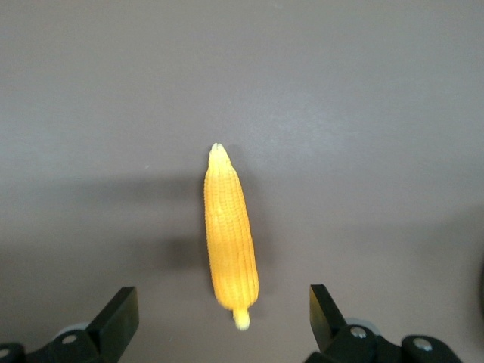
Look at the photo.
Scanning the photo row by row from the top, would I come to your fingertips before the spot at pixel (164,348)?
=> Yes.
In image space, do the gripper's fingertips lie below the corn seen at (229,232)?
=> Yes.
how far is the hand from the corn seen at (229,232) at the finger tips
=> About 0.134 metres.
